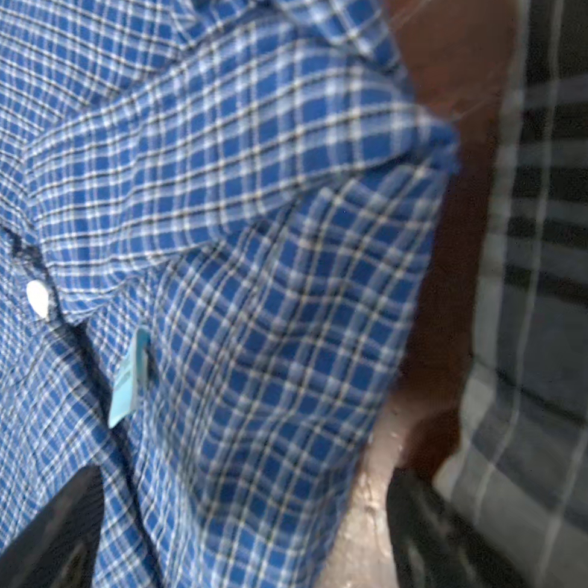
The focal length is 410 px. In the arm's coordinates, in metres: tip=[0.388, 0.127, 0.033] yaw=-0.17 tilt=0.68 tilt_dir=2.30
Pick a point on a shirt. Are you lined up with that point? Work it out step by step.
Shirt: pixel (156, 148)
Spot straight below the gripper: (248, 483)
Error right in the image ≈ -0.030 m
Error up in the image ≈ 0.074 m
Image right, in the arm's axes = (cos(yaw), sin(yaw)) = (cos(-0.17), sin(-0.17)) = (0.986, -0.169)
Image up, in the arm's axes = (-sin(yaw), cos(yaw)) = (0.169, 0.986)
Move = error right * image right + error up * image up = -0.030 * (0.986, -0.169) + 0.074 * (0.169, 0.986) = (-0.017, 0.078) m
Target = tip + move = (0.388, 0.127) + (-0.017, 0.078) = (0.371, 0.205) m
Length of the move = sqrt((-0.017)^2 + 0.078^2) = 0.080 m
Lined up (within 0.02 m)? 0.080 >= 0.02, so no
